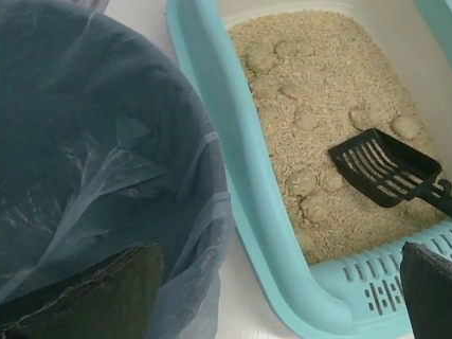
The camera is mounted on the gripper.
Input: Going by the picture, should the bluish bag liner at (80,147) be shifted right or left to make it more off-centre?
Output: left
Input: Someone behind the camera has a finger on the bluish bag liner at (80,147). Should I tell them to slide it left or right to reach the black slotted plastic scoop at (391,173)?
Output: right
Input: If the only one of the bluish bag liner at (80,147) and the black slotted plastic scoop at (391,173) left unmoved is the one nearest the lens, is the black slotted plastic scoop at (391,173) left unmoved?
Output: no
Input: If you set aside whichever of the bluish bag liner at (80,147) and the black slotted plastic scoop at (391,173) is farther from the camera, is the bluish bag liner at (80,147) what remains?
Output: yes
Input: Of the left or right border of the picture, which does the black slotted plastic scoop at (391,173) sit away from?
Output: left
